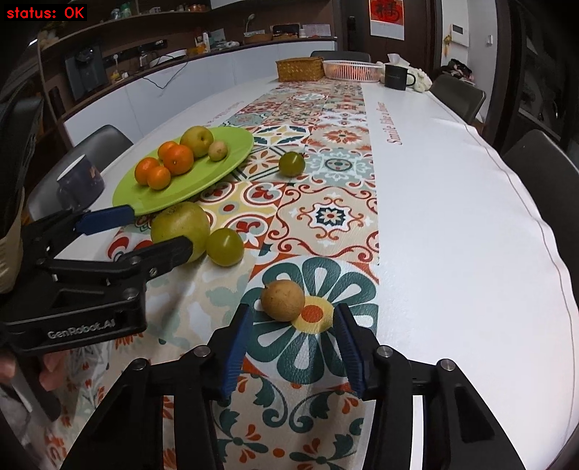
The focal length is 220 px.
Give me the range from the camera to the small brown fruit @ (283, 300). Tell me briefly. Looks like 12.1 centimetres.
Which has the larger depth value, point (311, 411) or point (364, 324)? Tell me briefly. My answer is point (364, 324).
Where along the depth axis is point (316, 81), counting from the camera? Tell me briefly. About 67.3 centimetres.
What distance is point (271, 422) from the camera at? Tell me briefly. That's 9.8 centimetres.
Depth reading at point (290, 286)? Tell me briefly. Somewhere near 12.7 centimetres.
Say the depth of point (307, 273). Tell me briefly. It's roughly 15.8 centimetres from the lens.
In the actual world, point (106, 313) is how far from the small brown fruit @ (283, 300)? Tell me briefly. About 9.2 centimetres apart.
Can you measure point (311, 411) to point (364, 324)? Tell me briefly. Straight line: 6.4 centimetres.
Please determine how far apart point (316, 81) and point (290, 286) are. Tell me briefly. Straight line: 86.3 centimetres.
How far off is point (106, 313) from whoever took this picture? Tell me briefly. 6.8 centimetres, roughly.
